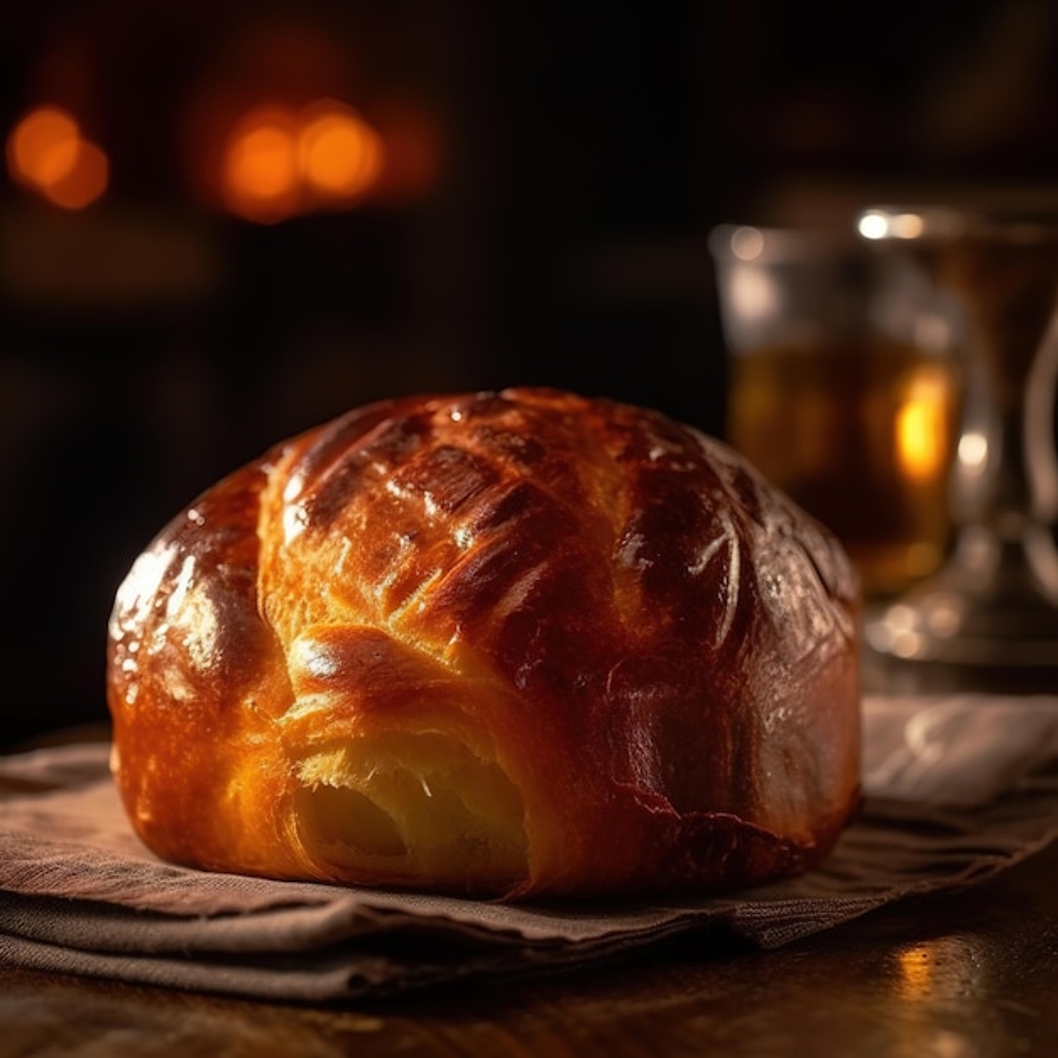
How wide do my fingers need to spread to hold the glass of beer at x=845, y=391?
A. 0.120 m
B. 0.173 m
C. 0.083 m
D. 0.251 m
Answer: C
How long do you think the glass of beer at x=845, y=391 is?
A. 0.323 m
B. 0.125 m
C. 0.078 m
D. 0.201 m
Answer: B
